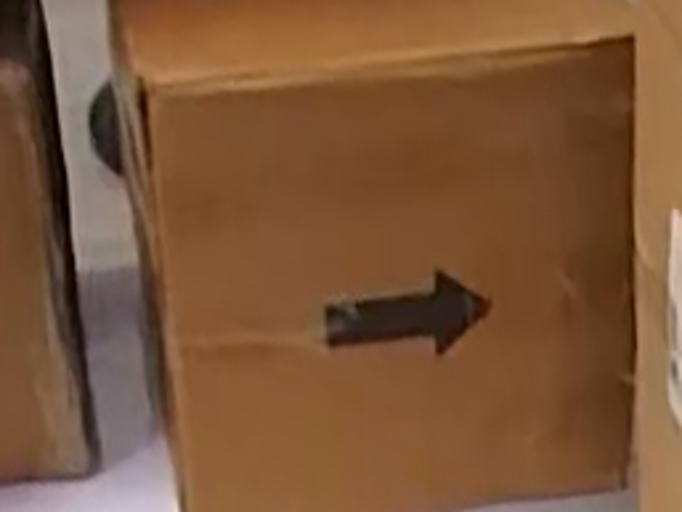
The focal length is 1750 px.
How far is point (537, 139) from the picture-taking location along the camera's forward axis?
1052 mm

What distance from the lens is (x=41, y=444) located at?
4.023 feet

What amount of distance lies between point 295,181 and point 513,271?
0.497 ft

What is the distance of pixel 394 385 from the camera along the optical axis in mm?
1121

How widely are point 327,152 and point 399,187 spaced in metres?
0.05

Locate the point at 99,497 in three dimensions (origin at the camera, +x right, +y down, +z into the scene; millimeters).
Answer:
(-164, 165, 1214)

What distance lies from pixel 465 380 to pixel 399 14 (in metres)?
0.24

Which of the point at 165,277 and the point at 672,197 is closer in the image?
the point at 672,197

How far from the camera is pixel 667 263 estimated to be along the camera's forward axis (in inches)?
37.63

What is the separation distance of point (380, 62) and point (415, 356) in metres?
0.20

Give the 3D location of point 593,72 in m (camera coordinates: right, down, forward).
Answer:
(0.153, -0.112, 1.056)

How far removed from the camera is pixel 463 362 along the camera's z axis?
44.23 inches

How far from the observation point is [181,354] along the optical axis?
3.699ft

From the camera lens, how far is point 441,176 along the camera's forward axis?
104.8 centimetres

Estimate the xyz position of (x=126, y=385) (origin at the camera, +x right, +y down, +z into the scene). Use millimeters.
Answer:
(-201, 123, 1678)

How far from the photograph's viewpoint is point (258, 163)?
1.04 metres

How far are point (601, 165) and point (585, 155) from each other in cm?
1.3

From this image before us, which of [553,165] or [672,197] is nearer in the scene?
[672,197]

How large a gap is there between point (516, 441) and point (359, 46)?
29.1 cm

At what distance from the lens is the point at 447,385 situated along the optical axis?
1128 mm

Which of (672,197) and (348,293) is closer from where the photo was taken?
(672,197)
